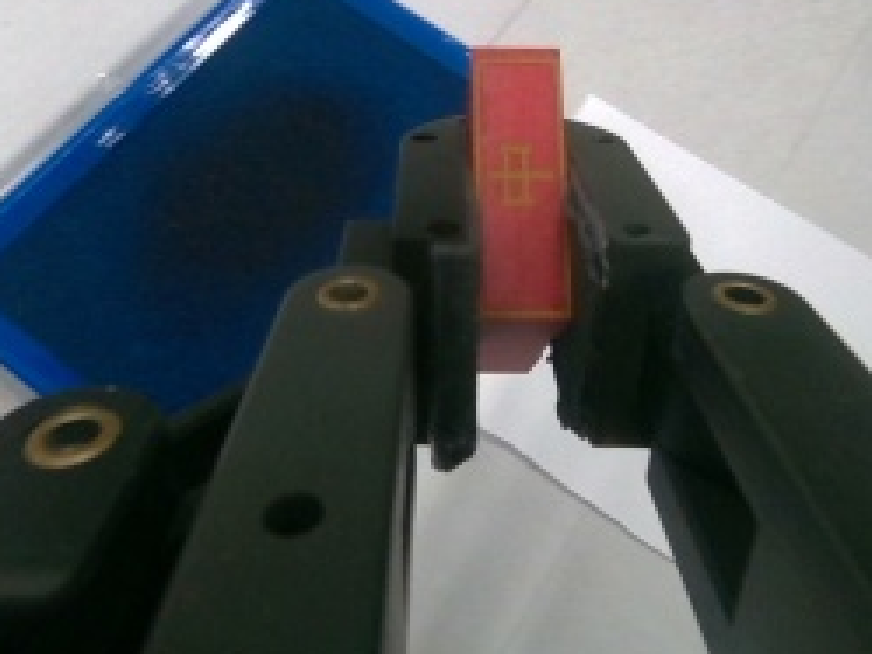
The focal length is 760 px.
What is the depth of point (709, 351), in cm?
7.2
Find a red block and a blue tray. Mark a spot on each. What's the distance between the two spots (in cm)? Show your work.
Red block: pixel (516, 71), depth ≈ 10.7 cm
Blue tray: pixel (120, 274), depth ≈ 17.3 cm
Gap across the image ≈ 9.0 cm
Depth gap = 17.3 - 10.7 = 6.6 cm
Distance = sqrt(gap across the image^2 + depth gap^2) = sqrt(9.0^2 + 6.6^2) = 11.2 cm
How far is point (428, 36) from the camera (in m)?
0.21
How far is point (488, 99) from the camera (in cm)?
10.6
